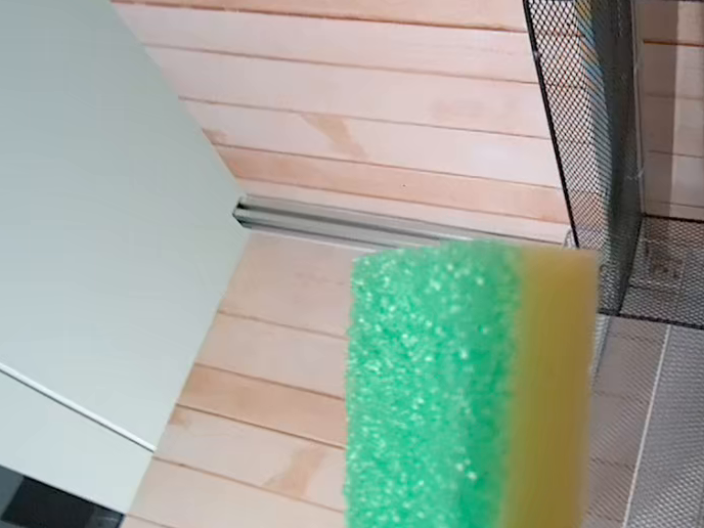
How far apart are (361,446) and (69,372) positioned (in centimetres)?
82.1

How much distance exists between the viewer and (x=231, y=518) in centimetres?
87.4

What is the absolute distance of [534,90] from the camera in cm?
67.7

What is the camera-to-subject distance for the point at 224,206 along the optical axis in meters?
1.070

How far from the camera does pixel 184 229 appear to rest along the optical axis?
1.015 meters

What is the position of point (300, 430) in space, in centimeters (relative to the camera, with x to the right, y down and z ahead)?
(-6.0, 19.7, 89.6)

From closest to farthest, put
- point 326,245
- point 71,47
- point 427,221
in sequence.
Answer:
point 71,47
point 427,221
point 326,245

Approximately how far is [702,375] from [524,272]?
58.7cm

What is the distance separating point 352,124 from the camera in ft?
2.816

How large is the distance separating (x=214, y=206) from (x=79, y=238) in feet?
0.654

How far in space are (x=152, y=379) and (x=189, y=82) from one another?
13.75 inches

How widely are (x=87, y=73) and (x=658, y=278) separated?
65.3cm

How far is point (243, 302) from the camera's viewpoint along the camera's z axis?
1.041 metres

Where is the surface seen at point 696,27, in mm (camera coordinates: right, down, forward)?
(275, -180, 529)

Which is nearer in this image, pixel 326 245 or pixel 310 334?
pixel 310 334

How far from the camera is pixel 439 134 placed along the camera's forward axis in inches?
31.34

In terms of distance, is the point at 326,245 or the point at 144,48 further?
the point at 326,245

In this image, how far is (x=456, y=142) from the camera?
794 mm

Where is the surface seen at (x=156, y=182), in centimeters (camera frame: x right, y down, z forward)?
(-22.4, -8.5, 97.4)

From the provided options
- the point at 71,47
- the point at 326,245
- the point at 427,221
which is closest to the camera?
the point at 71,47

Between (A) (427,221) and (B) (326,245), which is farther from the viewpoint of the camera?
(B) (326,245)

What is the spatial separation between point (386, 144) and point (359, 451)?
0.738 metres

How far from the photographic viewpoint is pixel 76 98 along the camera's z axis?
0.885 metres
